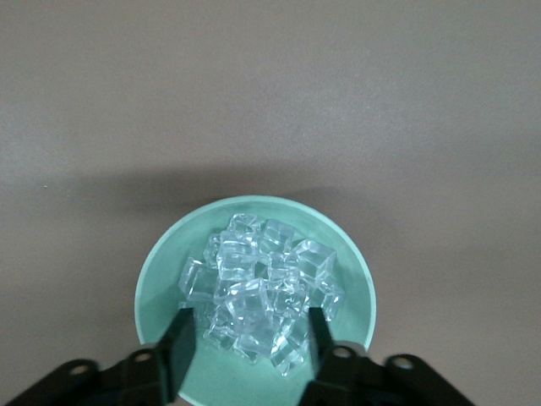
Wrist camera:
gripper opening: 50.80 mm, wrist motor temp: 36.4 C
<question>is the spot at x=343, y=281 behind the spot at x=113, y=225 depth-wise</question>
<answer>No</answer>
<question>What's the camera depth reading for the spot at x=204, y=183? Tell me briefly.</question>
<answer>Roughly 225 mm from the viewpoint.</answer>
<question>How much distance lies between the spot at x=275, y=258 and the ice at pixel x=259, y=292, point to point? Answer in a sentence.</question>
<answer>It comes to 25 mm.</answer>
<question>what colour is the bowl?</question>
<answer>The bowl is a pale mint green.</answer>
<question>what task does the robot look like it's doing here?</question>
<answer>picking up clear cubes</answer>
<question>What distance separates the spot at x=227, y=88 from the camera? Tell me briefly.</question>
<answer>215 mm.</answer>
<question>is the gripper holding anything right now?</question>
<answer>No, the jaws are open with nothing clearly gripped between them.</answer>
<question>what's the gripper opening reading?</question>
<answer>The gripper opening reads 50.80 mm.</answer>
